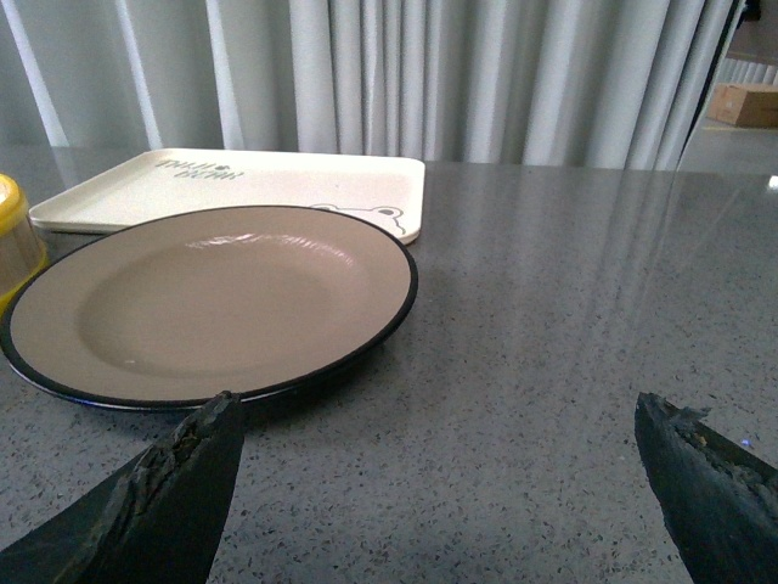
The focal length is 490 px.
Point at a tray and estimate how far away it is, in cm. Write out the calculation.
Location: (172, 181)
Opposite edges: (69, 189), (422, 199)
Apparent size = sqrt((422 - 69)^2 + (199 - 189)^2) = 353 px
Real size: about 39.3 cm
Distance from the camera = focal length * real size / apparent size = 490 * 39.3 / 353 = 54.6 cm
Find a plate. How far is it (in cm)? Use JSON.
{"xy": [252, 303], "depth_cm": 32.0}
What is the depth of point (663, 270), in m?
0.419
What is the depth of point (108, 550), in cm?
6.1
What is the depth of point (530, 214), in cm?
53.4
